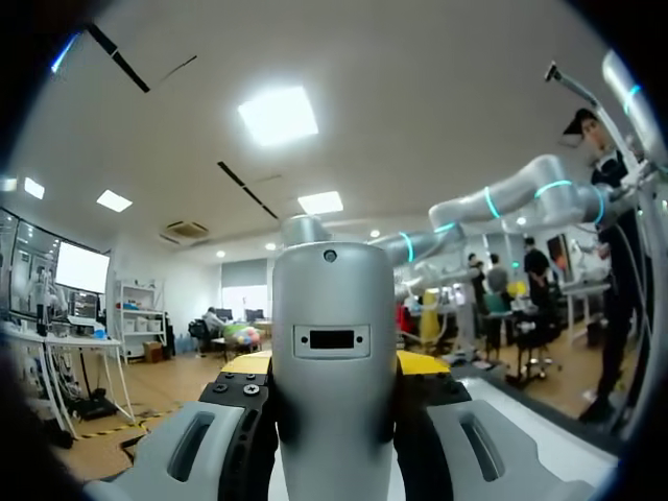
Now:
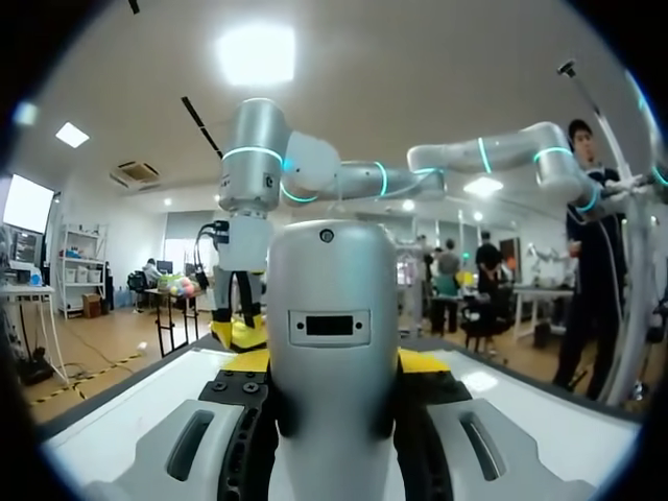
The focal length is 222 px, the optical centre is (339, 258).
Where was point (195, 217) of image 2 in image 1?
[249, 266]
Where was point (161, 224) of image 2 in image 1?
[216, 275]
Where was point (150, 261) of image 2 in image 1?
[210, 310]
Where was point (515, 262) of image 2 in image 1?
[564, 260]
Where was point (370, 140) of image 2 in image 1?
[402, 173]
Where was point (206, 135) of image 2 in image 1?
[248, 192]
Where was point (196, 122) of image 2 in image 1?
[237, 182]
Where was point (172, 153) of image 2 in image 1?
[218, 211]
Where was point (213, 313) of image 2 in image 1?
hidden
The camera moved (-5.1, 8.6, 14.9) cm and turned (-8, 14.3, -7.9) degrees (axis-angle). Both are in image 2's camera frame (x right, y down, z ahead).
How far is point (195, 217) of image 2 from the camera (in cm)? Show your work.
Match in image 1: (249, 266)
Lens distortion: too large to triangulate
Depth ≈ 433.3 cm
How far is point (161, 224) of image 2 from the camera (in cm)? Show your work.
Match in image 1: (216, 275)
Lens distortion: too large to triangulate
Depth ≈ 416.5 cm
